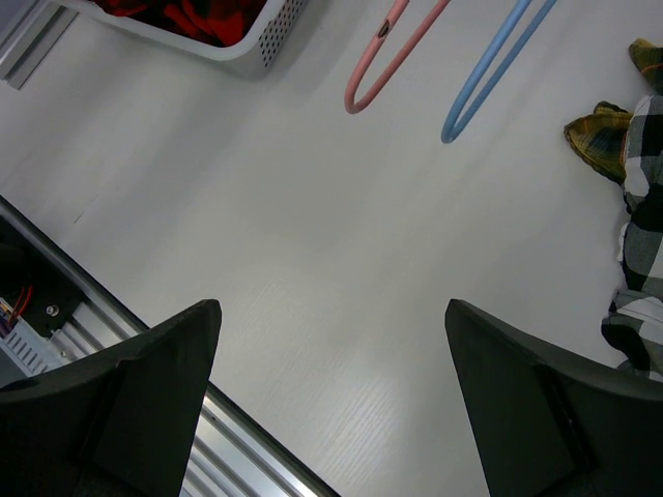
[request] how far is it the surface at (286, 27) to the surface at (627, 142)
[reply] ~39.0 centimeters
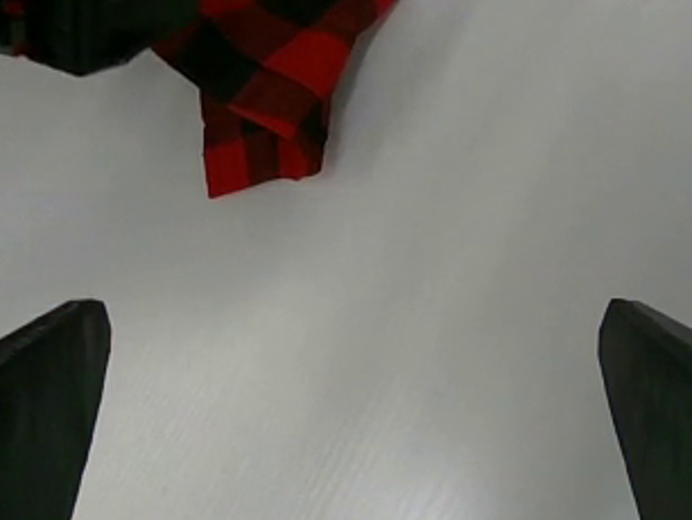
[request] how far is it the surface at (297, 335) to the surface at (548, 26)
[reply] ~20.2 centimeters
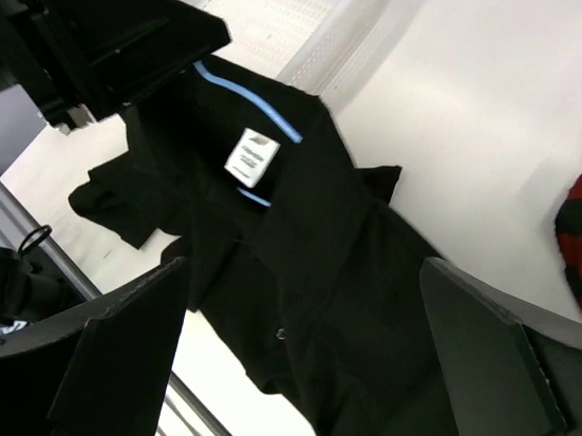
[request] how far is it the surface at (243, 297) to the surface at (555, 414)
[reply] ~45.2 centimeters
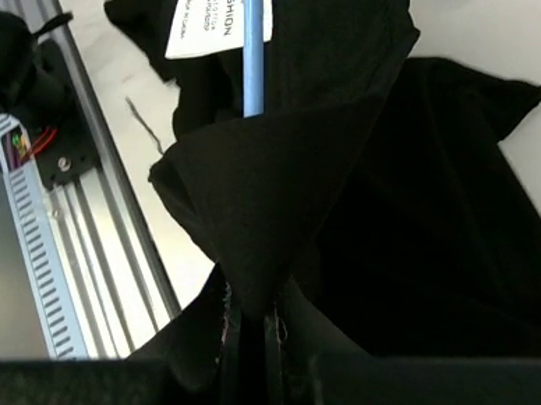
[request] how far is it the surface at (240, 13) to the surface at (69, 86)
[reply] ~52.3 centimeters
